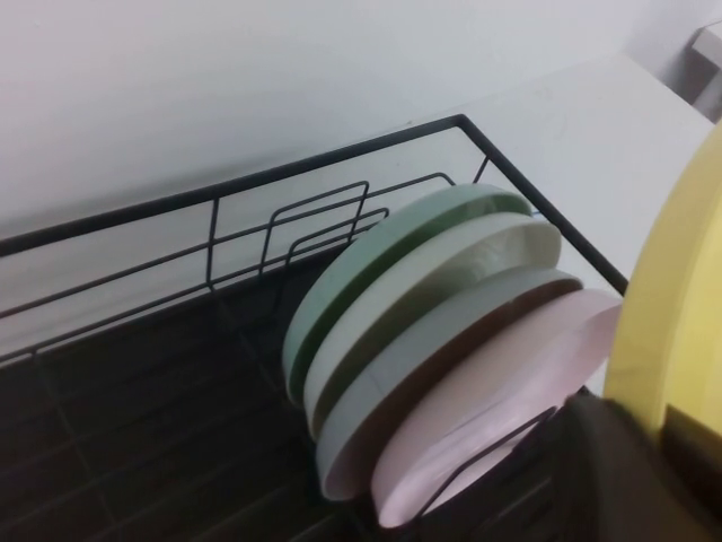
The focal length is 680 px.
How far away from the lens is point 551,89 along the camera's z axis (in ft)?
2.554

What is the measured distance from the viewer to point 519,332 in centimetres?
35.0

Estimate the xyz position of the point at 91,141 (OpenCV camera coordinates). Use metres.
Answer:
(-0.177, -0.097, 0.462)

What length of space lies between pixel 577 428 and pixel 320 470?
275mm

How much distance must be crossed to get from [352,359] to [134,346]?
0.648 ft

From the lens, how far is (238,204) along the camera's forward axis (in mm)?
588

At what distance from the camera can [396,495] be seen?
365 millimetres

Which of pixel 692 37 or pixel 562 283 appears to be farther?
pixel 692 37

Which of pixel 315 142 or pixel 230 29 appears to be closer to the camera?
pixel 230 29

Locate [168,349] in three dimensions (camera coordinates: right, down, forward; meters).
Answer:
(-0.133, 0.045, 0.484)

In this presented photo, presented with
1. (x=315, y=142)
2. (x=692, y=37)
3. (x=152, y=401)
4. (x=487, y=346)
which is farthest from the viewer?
(x=692, y=37)

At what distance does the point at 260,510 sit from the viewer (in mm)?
425

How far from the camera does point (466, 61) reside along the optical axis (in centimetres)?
66.6

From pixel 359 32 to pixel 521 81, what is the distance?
27.8 cm

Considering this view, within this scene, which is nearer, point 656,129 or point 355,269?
point 355,269

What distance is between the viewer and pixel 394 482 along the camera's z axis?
355 millimetres

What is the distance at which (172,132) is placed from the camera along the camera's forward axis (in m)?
0.503

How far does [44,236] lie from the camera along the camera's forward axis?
0.406 m

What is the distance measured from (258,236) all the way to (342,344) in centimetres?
24.8

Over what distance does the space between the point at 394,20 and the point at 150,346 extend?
321mm

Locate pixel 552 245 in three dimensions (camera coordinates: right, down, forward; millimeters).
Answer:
(114, -24, 402)

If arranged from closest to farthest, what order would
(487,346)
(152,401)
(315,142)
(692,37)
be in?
(487,346) → (152,401) → (315,142) → (692,37)

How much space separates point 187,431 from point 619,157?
0.533m
